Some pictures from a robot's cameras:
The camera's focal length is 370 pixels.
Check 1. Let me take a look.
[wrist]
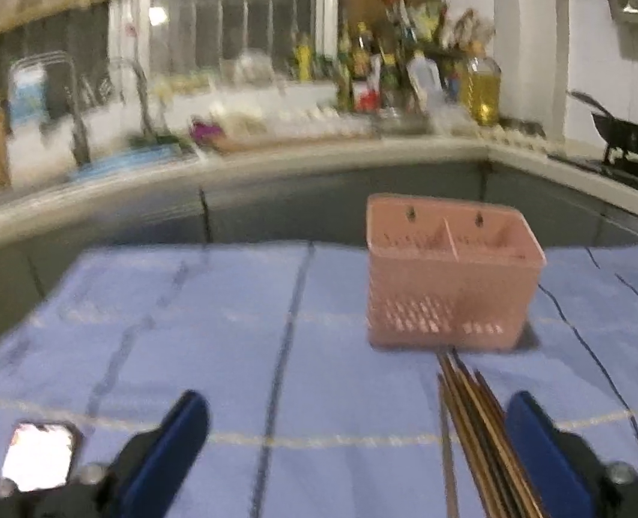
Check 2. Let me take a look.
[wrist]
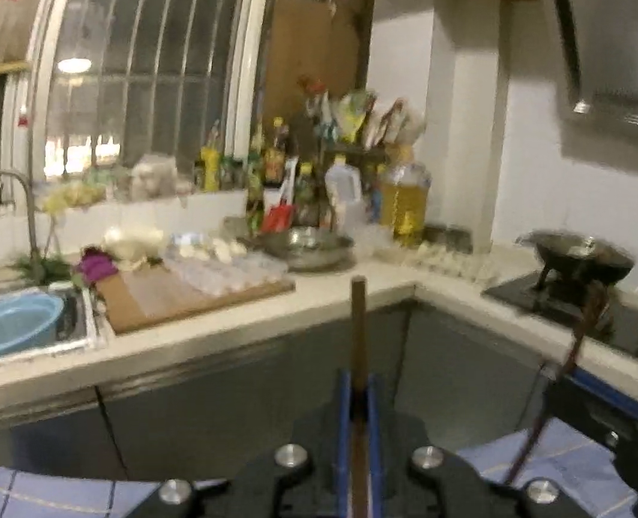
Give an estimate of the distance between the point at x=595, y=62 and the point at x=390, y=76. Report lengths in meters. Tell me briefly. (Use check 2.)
It's about 0.740 m.
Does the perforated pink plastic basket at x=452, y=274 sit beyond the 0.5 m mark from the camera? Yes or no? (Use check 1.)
No
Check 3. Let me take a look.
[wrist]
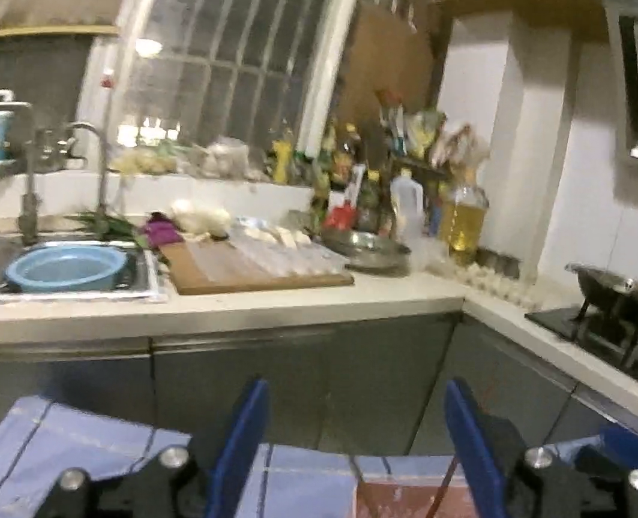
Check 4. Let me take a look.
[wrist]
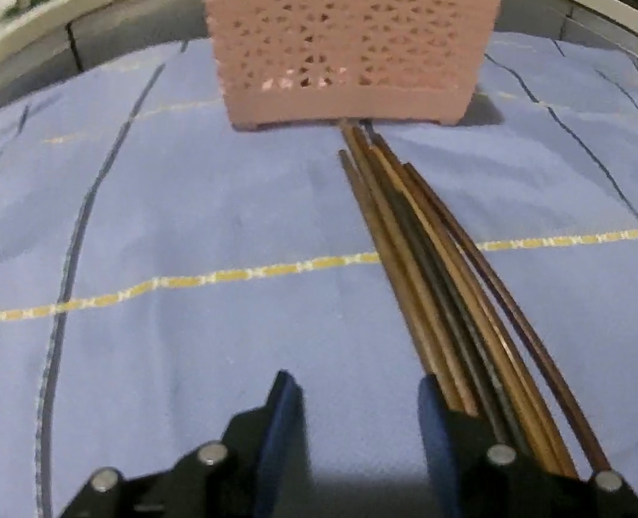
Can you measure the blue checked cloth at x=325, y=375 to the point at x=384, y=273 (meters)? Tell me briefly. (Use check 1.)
The distance is about 0.104 m.
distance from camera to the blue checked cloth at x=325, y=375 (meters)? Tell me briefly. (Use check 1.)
Looks like 0.316 m.
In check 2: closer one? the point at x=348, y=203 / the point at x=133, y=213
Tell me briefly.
The point at x=133, y=213, I think.
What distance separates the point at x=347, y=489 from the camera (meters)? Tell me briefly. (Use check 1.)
It's 0.217 m away.
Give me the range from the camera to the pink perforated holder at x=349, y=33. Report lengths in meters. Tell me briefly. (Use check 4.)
The depth is 0.173 m.
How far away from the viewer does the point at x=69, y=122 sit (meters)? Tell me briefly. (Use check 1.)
Roughly 0.908 m from the viewpoint.
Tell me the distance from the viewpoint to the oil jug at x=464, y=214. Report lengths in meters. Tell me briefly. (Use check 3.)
It's roughly 1.096 m from the lens.
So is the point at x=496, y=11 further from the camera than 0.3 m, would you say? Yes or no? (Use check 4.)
No
